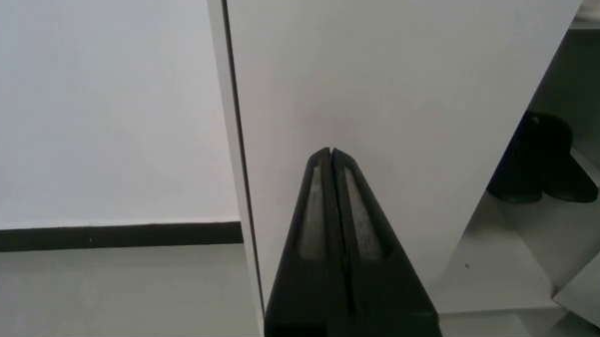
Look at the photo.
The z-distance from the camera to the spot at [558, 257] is 54 centimeters.
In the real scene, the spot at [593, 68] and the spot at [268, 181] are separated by 52 centimeters, point to point.
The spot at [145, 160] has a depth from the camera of 62 centimeters.
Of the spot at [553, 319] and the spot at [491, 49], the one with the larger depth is the spot at [553, 319].
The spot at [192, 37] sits 48 centimeters from the camera.
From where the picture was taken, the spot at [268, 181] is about 29 centimeters away.
